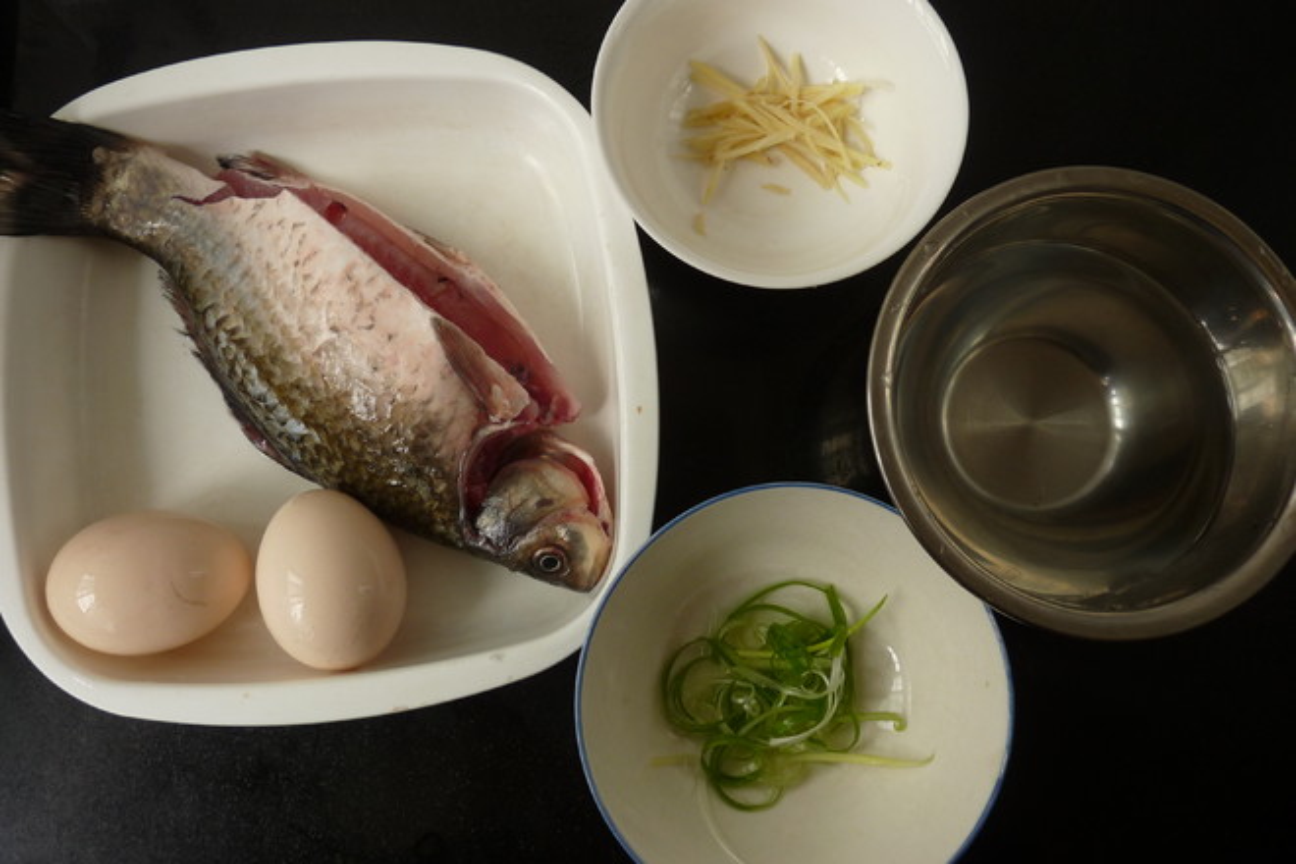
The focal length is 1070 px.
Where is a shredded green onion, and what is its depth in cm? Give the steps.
Location: (772, 694)
Edge pixels: (707, 782), (882, 597)
Span in the image = √((882 − 707)² + (782 − 597)²) = 255 px
Physical span ≈ 6.8 cm
Distance from the camera = focal length × physical span / span in the image = 1070 × 6.8 / 255 = 28.5 cm
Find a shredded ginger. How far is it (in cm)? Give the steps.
Location: (780, 124)
Edge pixels: (688, 112), (888, 163)
Span in the image = √((888 − 688)² + (163 − 112)²) = 206 px
Physical span ≈ 6.0 cm
Distance from the camera = focal length × physical span / span in the image = 1070 × 6.0 / 206 = 31.2 cm
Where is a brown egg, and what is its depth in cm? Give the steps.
Location: (146, 582)
Edge pixels: (46, 597), (252, 564)
Span in the image = √((252 − 46)² + (597 − 564)²) = 209 px
Physical span ≈ 5.7 cm
Distance from the camera = focal length × physical span / span in the image = 1070 × 5.7 / 209 = 29.2 cm
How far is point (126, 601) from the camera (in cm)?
28.8
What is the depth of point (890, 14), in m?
0.297
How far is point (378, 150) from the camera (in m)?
0.332
